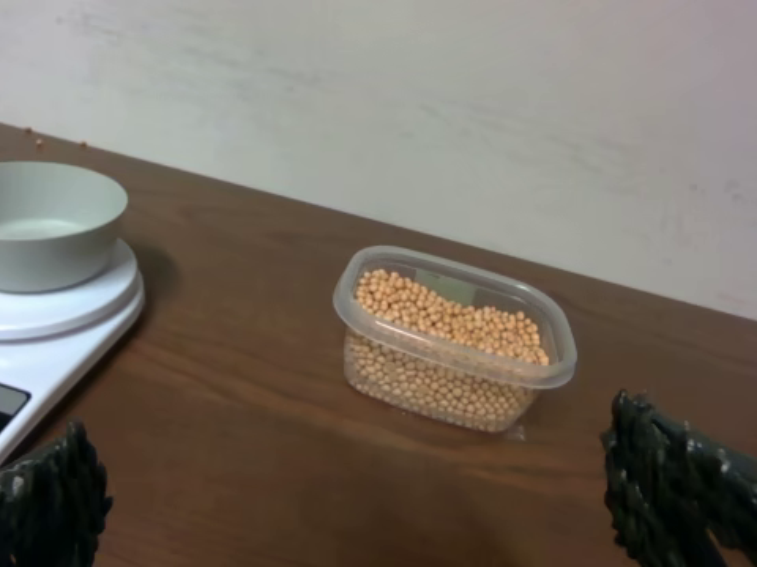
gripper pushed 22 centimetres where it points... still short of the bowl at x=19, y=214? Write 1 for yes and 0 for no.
1
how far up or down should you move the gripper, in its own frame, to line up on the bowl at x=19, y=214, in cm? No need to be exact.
The gripper should go 4 centimetres down.
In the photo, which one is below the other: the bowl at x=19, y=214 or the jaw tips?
The jaw tips appear below the bowl at x=19, y=214 in the photo.
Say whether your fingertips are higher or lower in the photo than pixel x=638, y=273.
The fingertips are lower in the photo.
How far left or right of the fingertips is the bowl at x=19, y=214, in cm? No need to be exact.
My estimate is 24 centimetres left.
